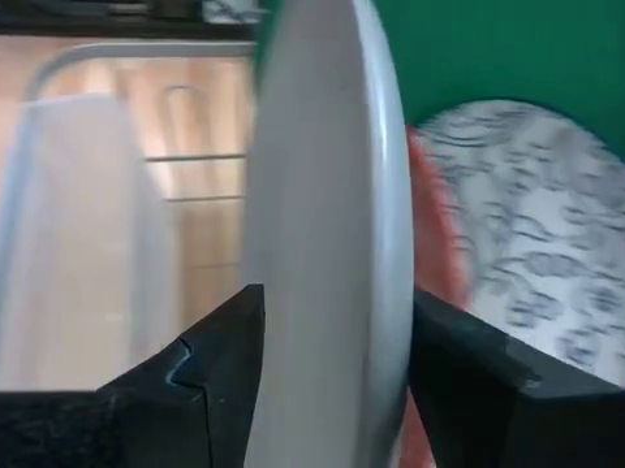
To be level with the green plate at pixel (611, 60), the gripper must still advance 127 mm.
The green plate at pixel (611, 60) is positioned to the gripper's right.
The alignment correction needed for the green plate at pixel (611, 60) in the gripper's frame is 140 mm right and 62 mm up.
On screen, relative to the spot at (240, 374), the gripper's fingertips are higher.
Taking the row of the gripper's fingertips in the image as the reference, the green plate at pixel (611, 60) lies above it.
